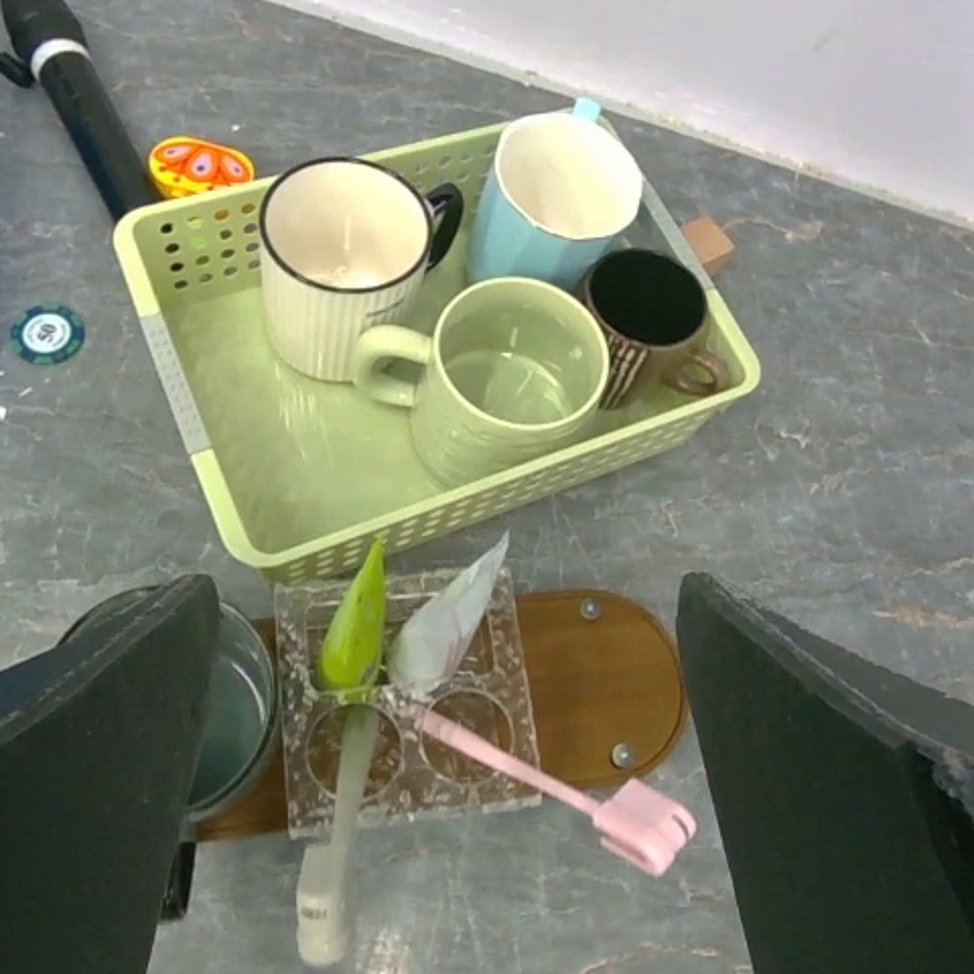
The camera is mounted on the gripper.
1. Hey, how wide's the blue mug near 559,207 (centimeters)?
8.1 cm
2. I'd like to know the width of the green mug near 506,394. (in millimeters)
109 mm
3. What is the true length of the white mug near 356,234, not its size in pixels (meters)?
0.119 m
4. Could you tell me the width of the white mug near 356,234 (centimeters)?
8.3 cm
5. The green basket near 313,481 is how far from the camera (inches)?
19.4 in
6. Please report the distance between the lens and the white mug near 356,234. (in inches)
18.6 in
